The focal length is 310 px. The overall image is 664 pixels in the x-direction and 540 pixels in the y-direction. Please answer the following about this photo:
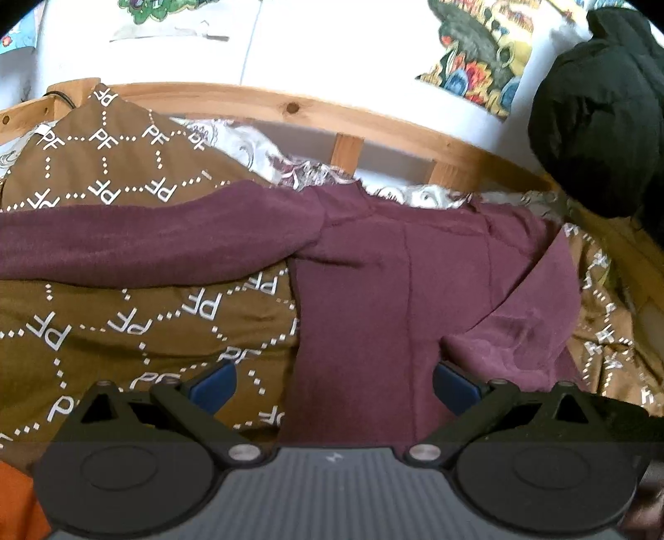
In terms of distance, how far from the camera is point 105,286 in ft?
0.697

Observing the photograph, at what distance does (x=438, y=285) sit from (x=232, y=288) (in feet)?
0.769

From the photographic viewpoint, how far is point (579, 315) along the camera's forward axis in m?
0.349

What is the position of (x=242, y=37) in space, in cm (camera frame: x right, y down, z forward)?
(-16.6, -44.5, 39.7)

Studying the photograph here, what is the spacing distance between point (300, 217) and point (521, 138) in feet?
1.908

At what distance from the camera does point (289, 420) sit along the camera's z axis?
216 millimetres

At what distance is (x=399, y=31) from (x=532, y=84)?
33.6 centimetres

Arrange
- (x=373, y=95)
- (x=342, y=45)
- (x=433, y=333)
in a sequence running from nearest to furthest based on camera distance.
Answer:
1. (x=433, y=333)
2. (x=342, y=45)
3. (x=373, y=95)

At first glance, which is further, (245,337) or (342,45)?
(342,45)

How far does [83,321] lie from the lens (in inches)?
7.12

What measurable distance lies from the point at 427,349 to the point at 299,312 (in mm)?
132

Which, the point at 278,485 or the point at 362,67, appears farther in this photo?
the point at 362,67

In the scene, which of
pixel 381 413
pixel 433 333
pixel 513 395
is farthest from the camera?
pixel 433 333

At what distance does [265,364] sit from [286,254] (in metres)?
0.122

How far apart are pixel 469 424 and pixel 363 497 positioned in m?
0.038

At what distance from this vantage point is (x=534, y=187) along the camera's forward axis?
575 mm

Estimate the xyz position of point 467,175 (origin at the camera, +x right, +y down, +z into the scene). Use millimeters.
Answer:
(262, -221, 547)

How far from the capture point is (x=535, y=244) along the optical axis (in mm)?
407

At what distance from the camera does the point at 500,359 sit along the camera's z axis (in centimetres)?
29.2

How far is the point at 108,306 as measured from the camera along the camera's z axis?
209 mm

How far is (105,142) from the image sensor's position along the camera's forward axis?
0.254m

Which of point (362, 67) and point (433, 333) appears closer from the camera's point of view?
point (433, 333)

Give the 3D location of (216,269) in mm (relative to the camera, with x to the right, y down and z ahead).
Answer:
(-113, -16, 278)
